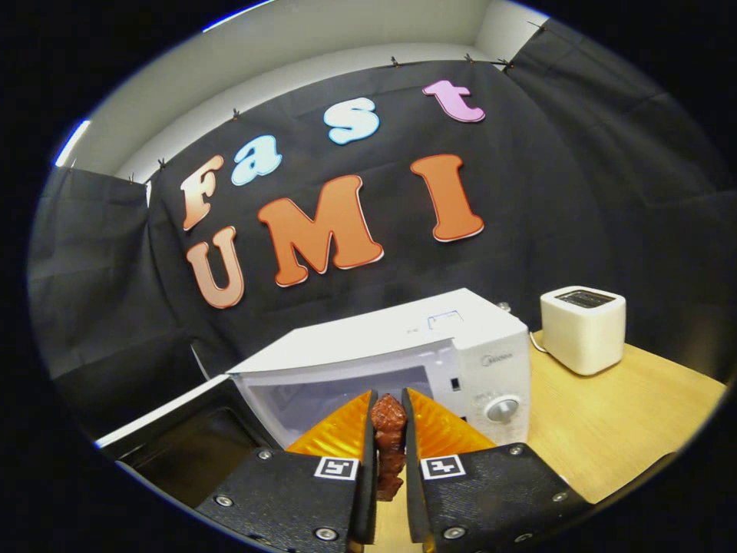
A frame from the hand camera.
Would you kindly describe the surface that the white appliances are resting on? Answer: They are resting on a light wood-coloured table.
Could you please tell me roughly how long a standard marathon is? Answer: A standard marathon is about 42.2 kilometres, or 26.2 miles, long.
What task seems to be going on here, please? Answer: The gripper is holding a reddish-brown food-like item, perhaps to put it into the open microwave.
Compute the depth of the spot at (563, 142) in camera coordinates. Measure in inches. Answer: The spot at (563, 142) sits about 22.1 inches away.
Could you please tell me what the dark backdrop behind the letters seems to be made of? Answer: Black fabric.
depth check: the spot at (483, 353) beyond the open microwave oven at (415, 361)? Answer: No.
